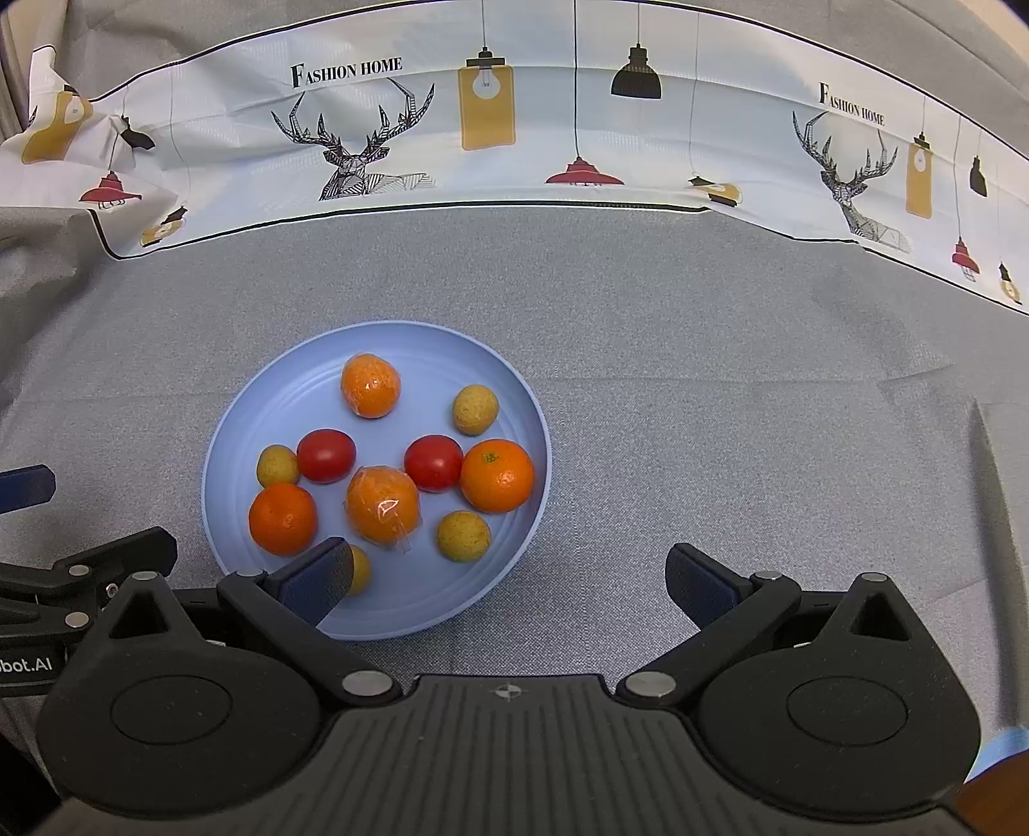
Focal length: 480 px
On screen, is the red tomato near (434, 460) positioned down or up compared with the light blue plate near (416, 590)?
up
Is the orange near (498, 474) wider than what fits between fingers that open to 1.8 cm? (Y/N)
Y
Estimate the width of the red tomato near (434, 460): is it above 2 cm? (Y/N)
Y
